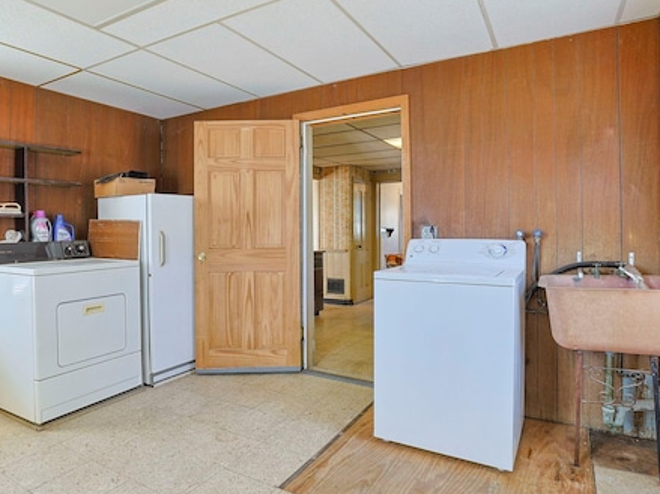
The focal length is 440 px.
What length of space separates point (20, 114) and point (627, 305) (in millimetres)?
3895

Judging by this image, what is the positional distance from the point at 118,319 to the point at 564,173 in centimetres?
298

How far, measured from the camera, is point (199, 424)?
2.57m

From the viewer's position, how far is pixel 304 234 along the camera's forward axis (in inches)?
139

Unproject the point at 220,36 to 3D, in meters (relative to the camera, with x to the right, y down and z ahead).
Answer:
(-0.64, -1.22, 2.44)

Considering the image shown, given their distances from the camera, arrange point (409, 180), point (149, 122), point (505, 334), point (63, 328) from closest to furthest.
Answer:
point (505, 334) < point (63, 328) < point (409, 180) < point (149, 122)

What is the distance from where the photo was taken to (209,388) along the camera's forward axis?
3.16 meters

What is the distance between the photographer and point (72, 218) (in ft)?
11.3

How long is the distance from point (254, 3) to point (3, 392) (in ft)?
9.10

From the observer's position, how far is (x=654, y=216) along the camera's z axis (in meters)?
2.51

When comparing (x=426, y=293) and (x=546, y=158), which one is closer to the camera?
(x=426, y=293)

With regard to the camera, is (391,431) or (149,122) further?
(149,122)

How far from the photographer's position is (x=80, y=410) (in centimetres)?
270

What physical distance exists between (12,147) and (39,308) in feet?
4.53

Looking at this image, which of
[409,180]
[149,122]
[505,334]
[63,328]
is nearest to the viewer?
[505,334]

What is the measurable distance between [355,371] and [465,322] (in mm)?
1586

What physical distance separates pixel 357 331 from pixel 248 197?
226 cm

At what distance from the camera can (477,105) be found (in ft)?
9.37

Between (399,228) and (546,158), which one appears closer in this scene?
(546,158)

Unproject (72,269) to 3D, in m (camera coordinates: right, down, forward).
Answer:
(-1.61, 0.14, 2.62)

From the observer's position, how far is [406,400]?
236 centimetres

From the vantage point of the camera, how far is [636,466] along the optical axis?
2.28 m

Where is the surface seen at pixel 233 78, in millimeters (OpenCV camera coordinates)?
(-720, -1248, 3148)
